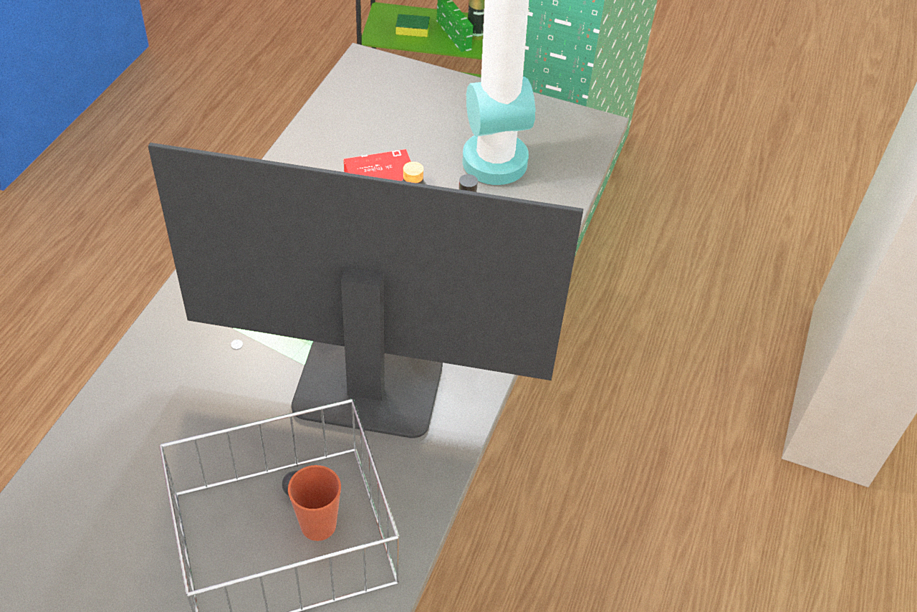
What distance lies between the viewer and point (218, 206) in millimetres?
1437

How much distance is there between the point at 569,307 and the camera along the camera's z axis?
3053 millimetres

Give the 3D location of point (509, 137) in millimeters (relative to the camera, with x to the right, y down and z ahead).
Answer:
(95, -316, 1973)

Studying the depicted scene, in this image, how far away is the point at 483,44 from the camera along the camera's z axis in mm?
1859

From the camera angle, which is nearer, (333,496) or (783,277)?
(333,496)

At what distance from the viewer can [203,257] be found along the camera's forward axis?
152.2cm

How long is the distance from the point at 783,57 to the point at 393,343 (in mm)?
2834

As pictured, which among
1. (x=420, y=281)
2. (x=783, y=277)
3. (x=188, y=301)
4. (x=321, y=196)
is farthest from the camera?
(x=783, y=277)

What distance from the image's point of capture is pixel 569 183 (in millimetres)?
2038

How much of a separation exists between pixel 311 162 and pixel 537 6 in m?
0.658

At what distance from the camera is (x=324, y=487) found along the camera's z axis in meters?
1.502

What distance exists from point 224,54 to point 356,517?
8.607 ft

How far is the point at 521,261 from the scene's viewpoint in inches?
55.77

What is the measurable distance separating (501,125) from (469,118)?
0.083m

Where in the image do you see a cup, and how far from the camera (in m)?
[315, 494], 1.515 m

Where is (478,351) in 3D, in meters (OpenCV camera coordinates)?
(0.029, 0.068, 1.575)

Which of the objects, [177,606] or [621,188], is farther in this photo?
[621,188]

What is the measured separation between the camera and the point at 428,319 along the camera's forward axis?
5.053 ft
